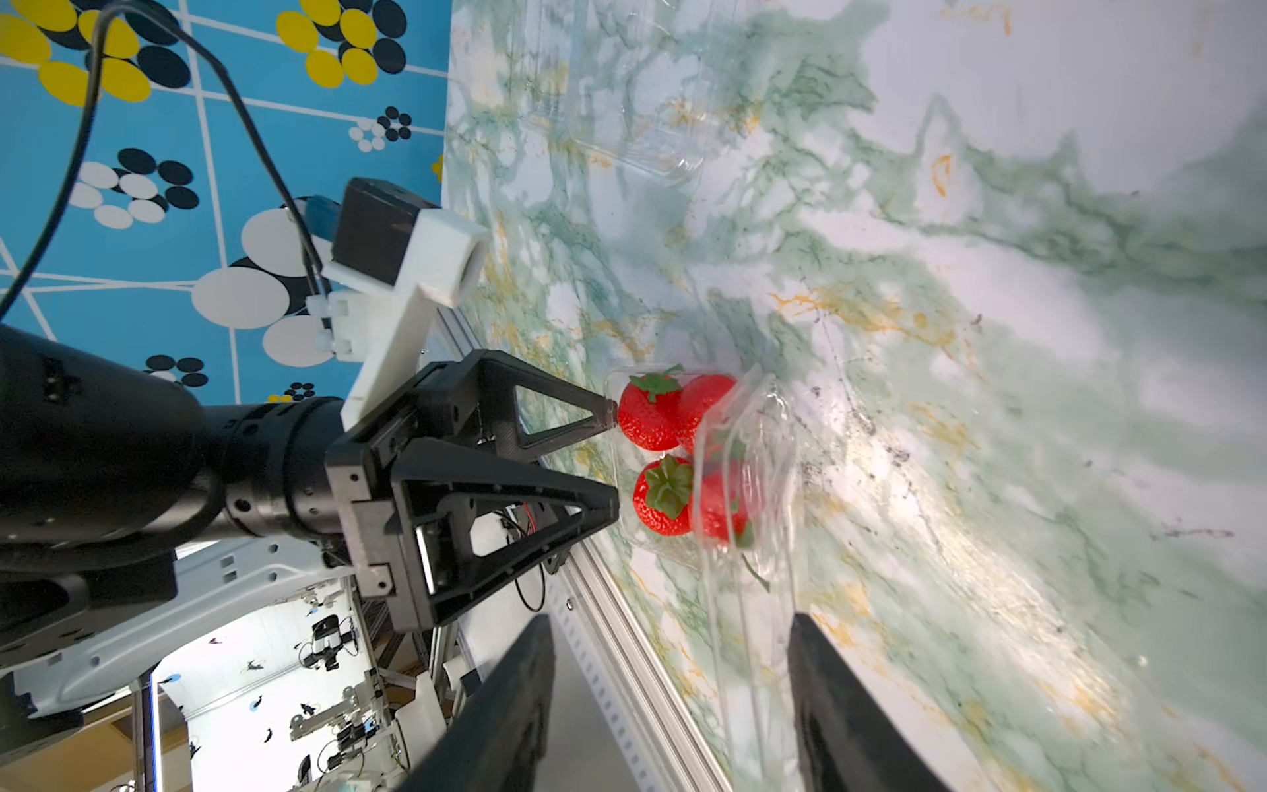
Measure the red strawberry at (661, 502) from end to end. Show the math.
True size ≈ 3.5 cm
Edges: (660, 533), (664, 457)
Size in pixels = √((664 − 660)² + (533 − 457)²) = 76 px
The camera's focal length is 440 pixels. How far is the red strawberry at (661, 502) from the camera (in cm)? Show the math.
Distance = focal length × true size / size in pixels = 440 × 3.5 / 76 = 20.3 cm
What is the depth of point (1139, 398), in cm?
11.9
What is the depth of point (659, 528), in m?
0.216
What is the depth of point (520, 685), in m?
0.073
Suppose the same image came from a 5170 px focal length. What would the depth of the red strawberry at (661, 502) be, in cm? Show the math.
Distance = focal length × true size / size in pixels = 5170 × 3.5 / 76 = 238.1 cm
